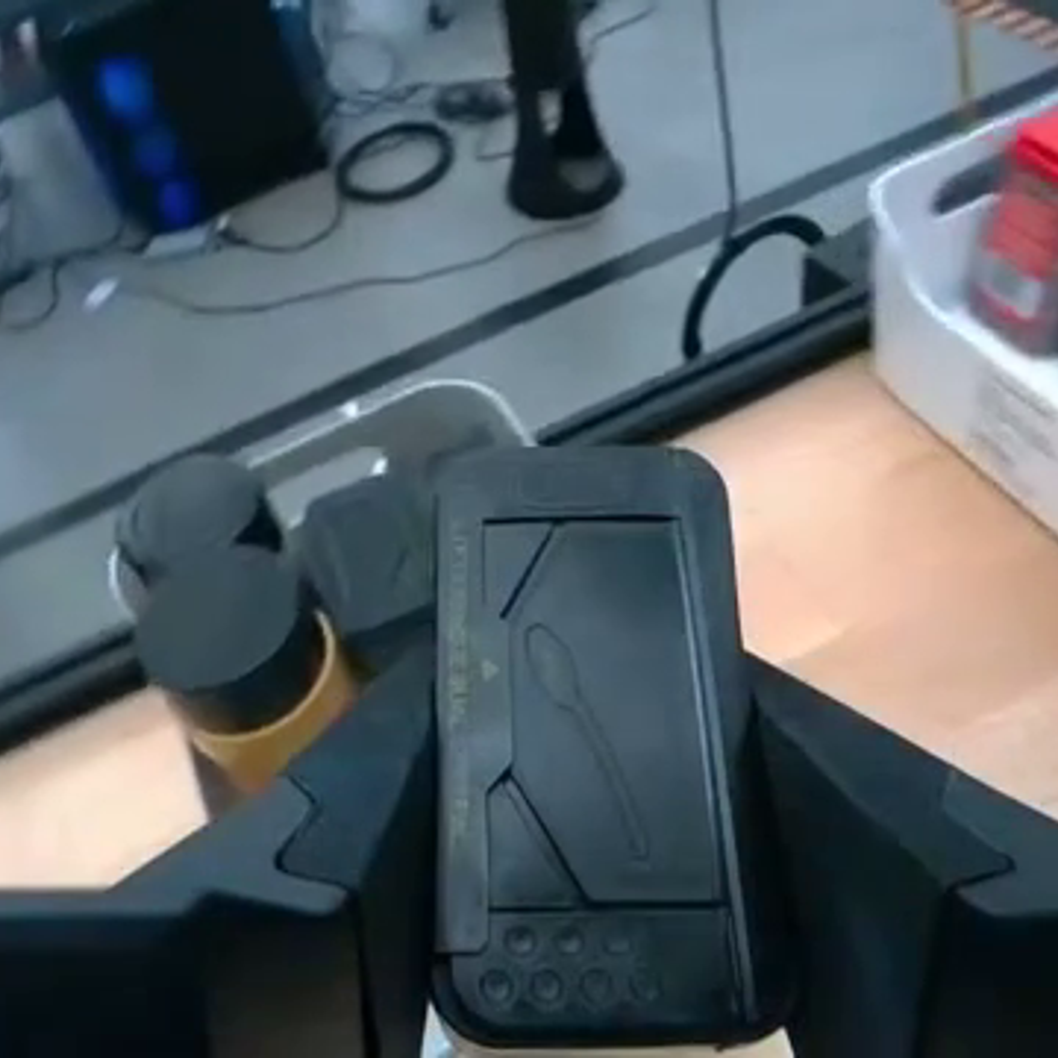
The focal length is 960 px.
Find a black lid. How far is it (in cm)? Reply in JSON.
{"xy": [230, 642], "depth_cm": 23.5}
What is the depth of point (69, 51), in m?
1.96
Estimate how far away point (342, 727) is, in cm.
8.2
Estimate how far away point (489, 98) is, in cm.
233.0
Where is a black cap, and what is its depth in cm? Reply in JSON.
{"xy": [198, 509], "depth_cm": 27.2}
